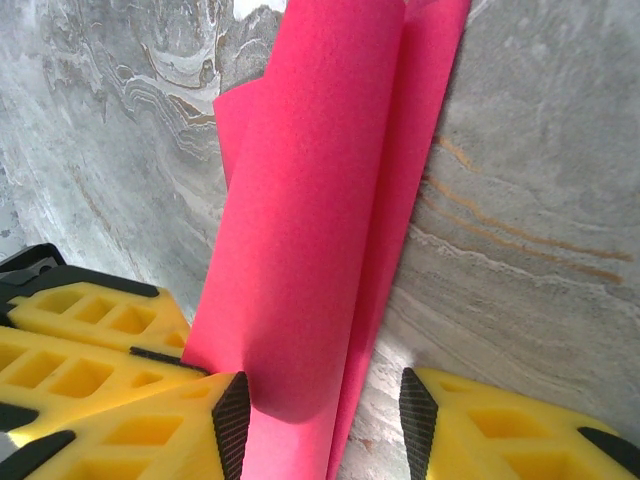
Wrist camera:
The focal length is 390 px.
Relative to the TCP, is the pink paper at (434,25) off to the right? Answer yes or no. yes
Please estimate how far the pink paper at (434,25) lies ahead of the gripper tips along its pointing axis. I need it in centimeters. 0.6 cm
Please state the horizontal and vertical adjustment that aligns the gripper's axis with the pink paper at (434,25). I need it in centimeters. 1.8 cm to the right, 7.7 cm up
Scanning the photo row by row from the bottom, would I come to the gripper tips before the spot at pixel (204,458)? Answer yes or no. no
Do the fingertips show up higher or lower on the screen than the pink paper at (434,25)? lower
